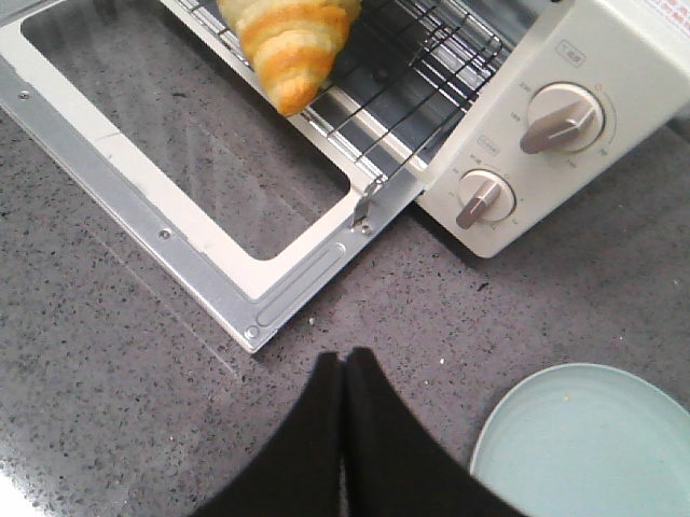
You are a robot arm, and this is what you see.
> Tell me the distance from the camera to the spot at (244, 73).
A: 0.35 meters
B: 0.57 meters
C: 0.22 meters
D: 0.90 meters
A
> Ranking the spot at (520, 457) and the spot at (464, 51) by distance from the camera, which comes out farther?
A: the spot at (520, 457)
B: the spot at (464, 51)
B
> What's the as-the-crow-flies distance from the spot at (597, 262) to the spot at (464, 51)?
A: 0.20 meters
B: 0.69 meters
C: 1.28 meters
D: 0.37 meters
A
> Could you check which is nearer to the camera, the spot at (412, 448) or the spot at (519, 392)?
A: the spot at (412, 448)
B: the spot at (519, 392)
A
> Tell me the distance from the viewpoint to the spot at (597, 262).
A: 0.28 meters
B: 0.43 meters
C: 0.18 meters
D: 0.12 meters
B
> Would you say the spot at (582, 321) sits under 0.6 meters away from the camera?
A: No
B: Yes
B
